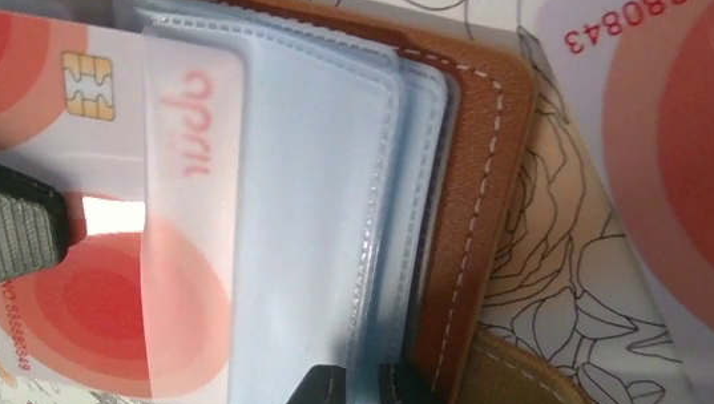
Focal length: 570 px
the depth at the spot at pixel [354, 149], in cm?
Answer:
8.1
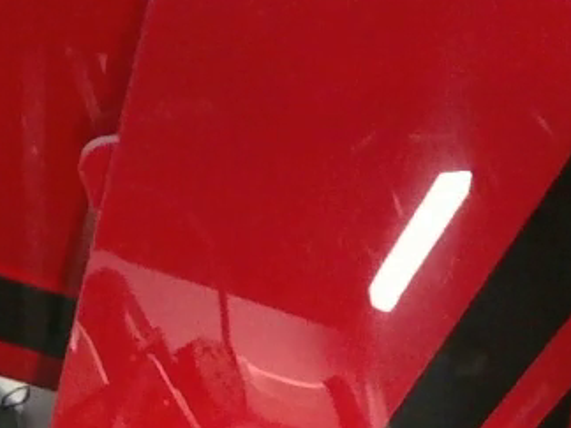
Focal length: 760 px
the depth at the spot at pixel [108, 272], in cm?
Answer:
7.4
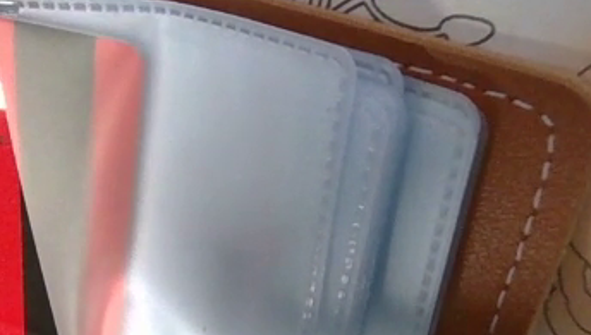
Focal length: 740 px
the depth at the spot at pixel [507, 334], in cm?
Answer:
8.0
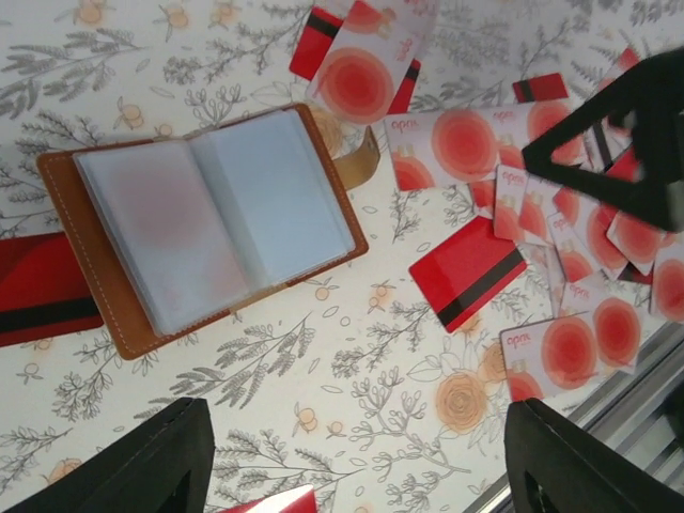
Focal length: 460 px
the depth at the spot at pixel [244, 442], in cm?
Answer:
26.3
